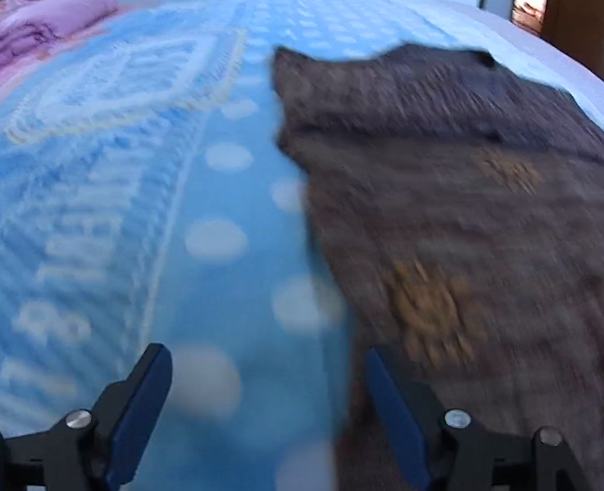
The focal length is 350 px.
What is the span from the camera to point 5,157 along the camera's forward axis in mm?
225

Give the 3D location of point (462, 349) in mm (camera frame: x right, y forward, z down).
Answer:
(68, 130, 42)

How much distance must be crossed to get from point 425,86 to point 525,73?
0.916ft

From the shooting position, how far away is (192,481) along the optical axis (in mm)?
96

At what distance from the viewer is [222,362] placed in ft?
0.415

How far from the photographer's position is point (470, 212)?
18.6cm

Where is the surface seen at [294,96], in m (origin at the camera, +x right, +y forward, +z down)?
(-0.004, 0.271, -0.124)

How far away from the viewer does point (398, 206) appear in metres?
0.186

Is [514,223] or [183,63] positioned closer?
[514,223]

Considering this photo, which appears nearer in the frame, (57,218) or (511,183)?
(57,218)

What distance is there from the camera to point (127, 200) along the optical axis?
184 millimetres

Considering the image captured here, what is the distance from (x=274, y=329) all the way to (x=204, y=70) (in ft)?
1.007

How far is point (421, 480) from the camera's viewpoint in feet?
0.205

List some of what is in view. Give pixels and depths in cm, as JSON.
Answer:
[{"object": "blue dotted blanket", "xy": [219, 236], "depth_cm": 16.9}, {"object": "sweater", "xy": [503, 242], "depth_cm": 17.1}]

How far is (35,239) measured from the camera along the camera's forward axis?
16.1 cm

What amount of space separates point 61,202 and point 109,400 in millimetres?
166

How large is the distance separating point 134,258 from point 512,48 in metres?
0.758

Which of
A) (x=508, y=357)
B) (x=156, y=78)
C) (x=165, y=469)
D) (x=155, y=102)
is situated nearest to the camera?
(x=165, y=469)
